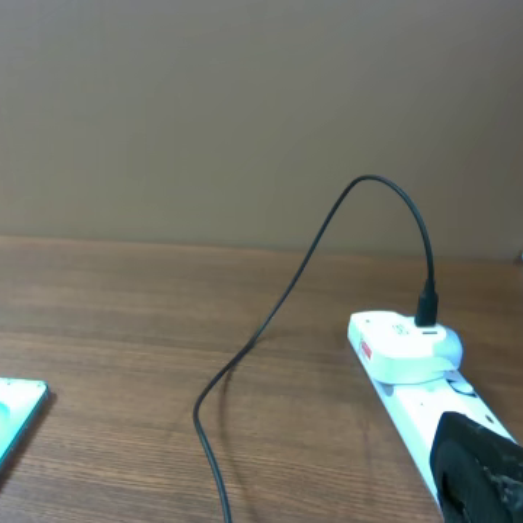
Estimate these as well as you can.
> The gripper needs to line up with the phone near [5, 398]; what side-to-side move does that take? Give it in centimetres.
left: 15.6
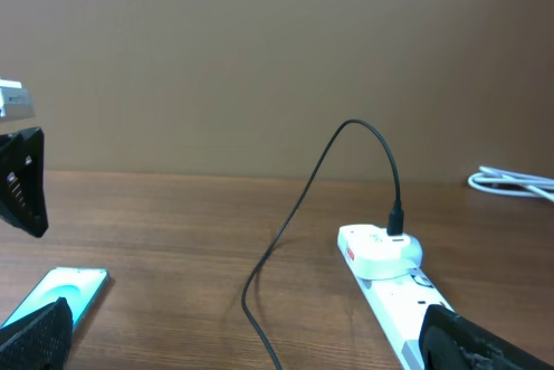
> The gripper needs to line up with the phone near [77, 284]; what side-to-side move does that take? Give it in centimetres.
left: 17.6
